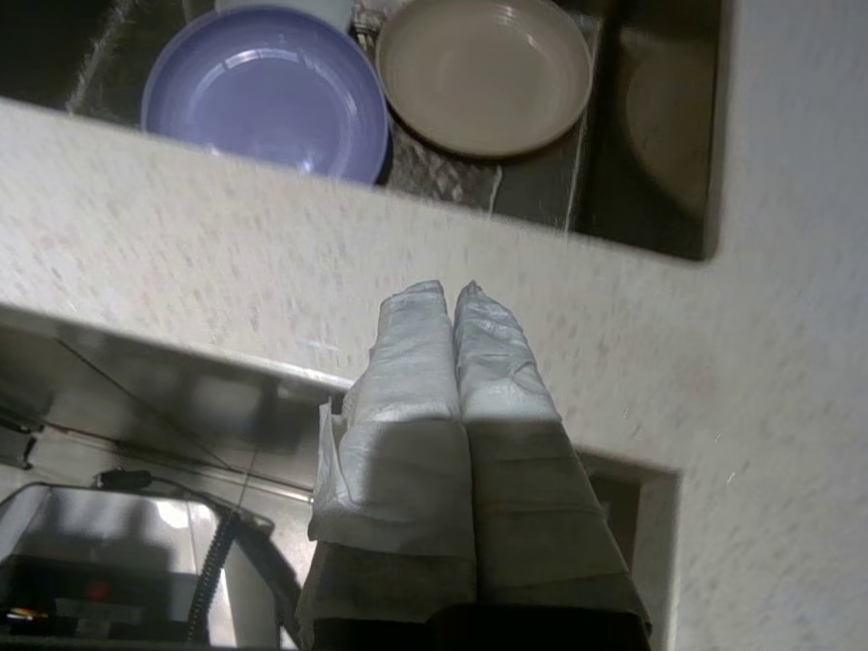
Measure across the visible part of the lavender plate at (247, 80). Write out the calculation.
Real span: about 18.6 cm
Edge pixels: (156, 60), (386, 111)
Span in the image = sqrt((386 - 156)^2 + (111 - 60)^2) = 236 px
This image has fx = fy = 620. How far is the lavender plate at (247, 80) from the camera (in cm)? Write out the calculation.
Distance from the camera = focal length * real span / span in the image = 620 * 18.6 / 236 = 48.9 cm
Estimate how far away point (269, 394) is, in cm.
30.4
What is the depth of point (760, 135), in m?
0.316
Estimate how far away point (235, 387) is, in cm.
31.2
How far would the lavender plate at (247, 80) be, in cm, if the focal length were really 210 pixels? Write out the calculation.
Distance from the camera = focal length * real span / span in the image = 210 * 18.6 / 236 = 16.6 cm
